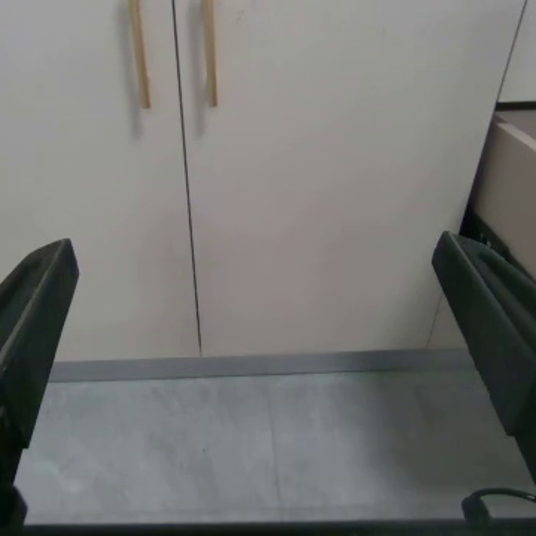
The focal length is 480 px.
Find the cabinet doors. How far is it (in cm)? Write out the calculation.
Location: (344, 177)
Opposite edges: (189, 177), (471, 177)
Size in the image = 471 - 189 = 282 px
Actual size ≈ 40.6 cm
Distance from the camera = focal length × actual size / size in the image = 480 × 40.6 / 282 = 69.1 cm
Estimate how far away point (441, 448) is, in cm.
88.5
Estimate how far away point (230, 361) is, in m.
0.986
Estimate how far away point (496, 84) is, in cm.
61.6
